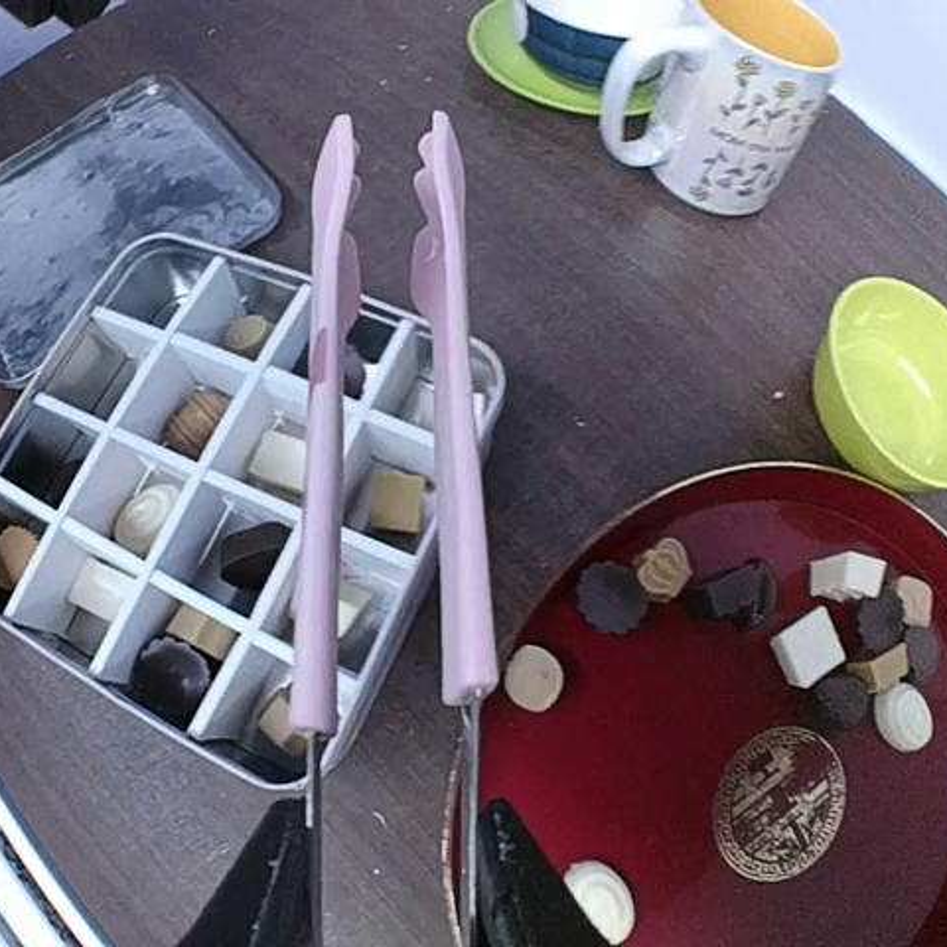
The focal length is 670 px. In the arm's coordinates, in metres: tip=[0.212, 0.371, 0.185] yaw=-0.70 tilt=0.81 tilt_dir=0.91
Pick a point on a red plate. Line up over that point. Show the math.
Red plate: at (610, 774)
Spot straight below the gripper: (408, 769)
Error right in the picture ≈ 0.082 m
Error up in the picture ≈ -0.008 m
Picture right, in the arm's axes = (cos(yaw), sin(yaw)) = (cos(-0.70), sin(-0.70)) = (0.765, -0.644)
Picture up, in the arm's axes = (-sin(yaw), cos(yaw)) = (0.644, 0.765)
Move = error right × picture right + error up × picture up = 0.082 × (0.765, -0.644) + (-0.008) × (0.644, 0.765) = (0.058, -0.059) m
New position = tip + move = (0.212, 0.371) + (0.058, -0.059) = (0.270, 0.312) m
Length of the move = √(0.058² + (-0.059)²) = 0.083 m
Lined up already (within 0.02 m)? 0.083 ≥ 0.02, so no
